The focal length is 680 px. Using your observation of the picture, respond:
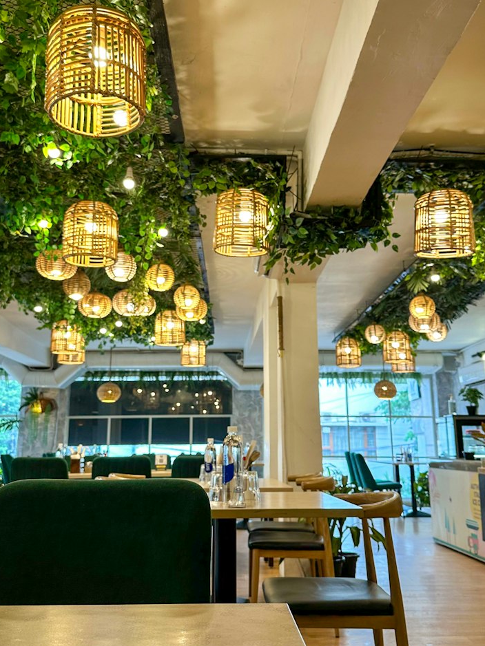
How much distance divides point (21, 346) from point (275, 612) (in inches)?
484

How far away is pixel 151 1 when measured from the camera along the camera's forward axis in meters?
3.18

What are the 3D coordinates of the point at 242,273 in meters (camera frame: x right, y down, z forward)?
(0.00, -0.62, 8.42)

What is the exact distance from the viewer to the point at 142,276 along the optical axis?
279 inches

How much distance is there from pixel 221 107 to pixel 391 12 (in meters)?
2.05

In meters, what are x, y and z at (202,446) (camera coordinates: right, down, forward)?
(-0.94, 2.90, 16.10)

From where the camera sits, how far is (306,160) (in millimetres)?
4871

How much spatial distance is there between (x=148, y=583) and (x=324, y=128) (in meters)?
3.04

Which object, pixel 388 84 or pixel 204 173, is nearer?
pixel 388 84

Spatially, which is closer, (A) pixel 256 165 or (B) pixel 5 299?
(A) pixel 256 165

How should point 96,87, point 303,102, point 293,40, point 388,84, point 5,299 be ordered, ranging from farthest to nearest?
point 5,299 → point 303,102 → point 293,40 → point 388,84 → point 96,87

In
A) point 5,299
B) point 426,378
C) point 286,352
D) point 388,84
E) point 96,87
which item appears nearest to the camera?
point 96,87

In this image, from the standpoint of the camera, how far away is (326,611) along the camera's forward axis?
2.34 meters

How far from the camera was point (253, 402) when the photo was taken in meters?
15.9

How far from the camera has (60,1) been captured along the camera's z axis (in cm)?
284

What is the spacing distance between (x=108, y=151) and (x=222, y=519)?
222 cm

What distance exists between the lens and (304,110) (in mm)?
4519

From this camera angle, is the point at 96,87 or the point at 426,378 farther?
the point at 426,378

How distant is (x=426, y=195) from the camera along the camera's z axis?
4.37 m

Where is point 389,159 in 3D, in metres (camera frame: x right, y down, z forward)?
(1.09, -1.21, 4.99)

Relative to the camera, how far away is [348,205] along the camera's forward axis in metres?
4.83

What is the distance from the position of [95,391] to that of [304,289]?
10.5m

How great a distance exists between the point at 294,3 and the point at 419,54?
85cm
